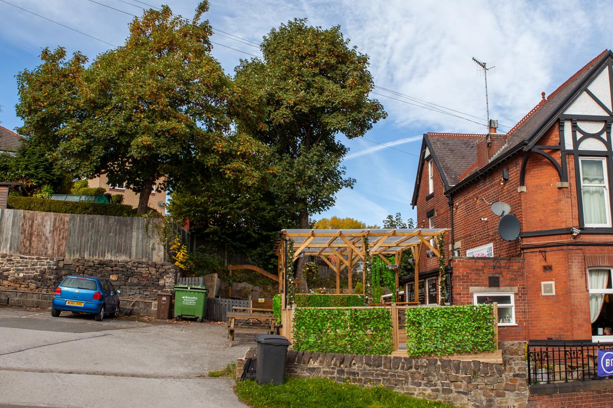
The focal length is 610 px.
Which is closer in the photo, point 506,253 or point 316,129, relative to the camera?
point 506,253

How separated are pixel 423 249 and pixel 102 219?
13.8 metres

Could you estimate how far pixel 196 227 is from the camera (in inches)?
1246

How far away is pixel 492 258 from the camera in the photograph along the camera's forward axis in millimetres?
18073

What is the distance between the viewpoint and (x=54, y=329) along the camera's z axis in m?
17.6

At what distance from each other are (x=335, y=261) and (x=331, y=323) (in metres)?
11.5

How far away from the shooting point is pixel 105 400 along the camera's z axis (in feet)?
35.4

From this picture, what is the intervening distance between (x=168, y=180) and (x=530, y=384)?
62.9 ft

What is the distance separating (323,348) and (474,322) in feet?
10.9

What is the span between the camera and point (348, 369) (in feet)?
42.3

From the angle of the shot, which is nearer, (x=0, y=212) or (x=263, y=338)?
(x=263, y=338)

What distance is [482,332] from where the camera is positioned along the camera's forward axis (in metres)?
13.0

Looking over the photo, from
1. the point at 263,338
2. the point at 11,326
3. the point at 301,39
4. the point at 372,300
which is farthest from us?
the point at 301,39

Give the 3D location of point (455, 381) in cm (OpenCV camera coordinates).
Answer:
(304, 363, 1233)

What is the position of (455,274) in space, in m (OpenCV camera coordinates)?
(4.44, 2.08, 17.84)

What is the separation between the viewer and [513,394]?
1220 cm

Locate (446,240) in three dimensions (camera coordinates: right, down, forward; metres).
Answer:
(5.88, 1.53, 25.26)

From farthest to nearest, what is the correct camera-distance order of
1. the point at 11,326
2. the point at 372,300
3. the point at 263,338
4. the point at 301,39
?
the point at 301,39
the point at 372,300
the point at 11,326
the point at 263,338

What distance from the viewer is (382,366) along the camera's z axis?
41.7 feet

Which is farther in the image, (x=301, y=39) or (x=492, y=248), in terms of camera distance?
(x=301, y=39)

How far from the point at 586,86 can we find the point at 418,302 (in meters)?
8.72

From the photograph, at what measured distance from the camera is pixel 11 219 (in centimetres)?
2463

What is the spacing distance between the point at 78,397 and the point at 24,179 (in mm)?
25930
